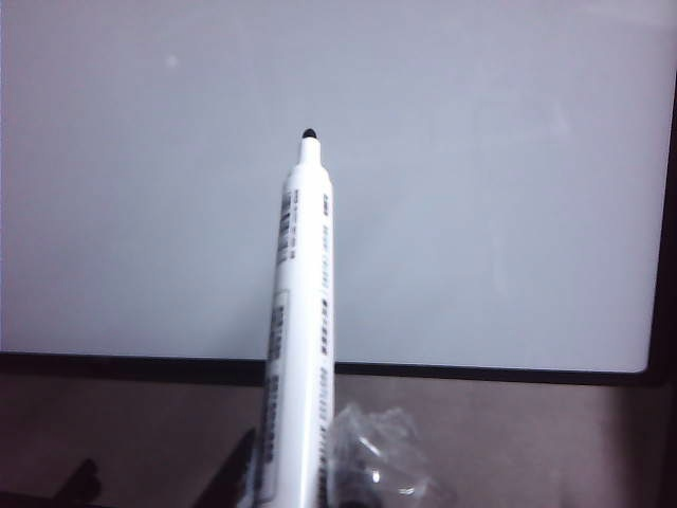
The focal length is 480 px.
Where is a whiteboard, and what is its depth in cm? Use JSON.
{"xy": [494, 132], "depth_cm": 35.4}
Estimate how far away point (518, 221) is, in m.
0.384
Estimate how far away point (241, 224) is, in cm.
45.7
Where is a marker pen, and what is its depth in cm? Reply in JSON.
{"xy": [299, 369], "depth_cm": 9.8}
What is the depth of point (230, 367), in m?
0.560
